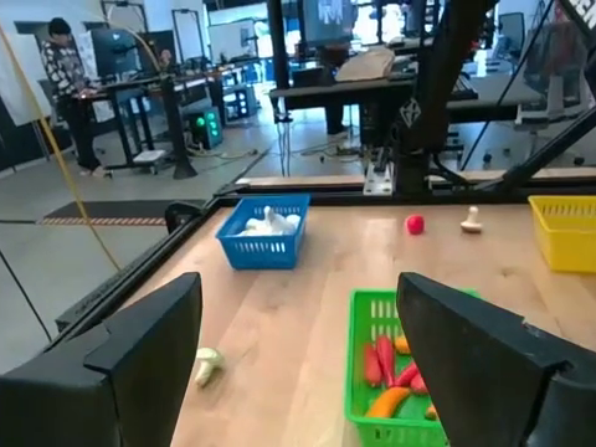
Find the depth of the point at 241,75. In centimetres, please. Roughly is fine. 494 cm or so.
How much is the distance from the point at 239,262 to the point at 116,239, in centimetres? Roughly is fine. Best guess: 255 cm.
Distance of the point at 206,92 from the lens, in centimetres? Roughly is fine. Depth: 480 cm.
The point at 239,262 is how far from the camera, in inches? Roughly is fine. The depth is 22 in.
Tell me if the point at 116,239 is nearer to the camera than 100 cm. no
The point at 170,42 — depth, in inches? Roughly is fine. The point at 170,42 sits about 165 in away.
